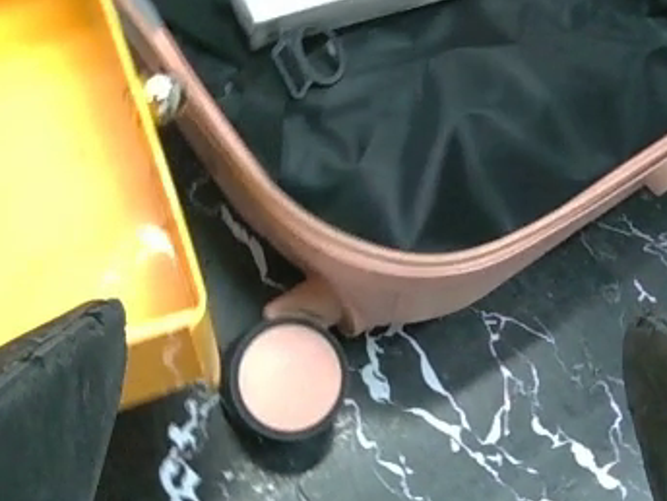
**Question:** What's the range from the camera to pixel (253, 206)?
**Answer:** 38.0 centimetres

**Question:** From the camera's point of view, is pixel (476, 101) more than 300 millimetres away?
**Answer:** yes

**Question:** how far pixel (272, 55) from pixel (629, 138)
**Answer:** 20.9 centimetres

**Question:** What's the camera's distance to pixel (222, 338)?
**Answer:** 43.4 centimetres

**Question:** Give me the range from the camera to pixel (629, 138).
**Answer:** 46.2 centimetres

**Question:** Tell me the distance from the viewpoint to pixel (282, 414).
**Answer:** 37.1 centimetres

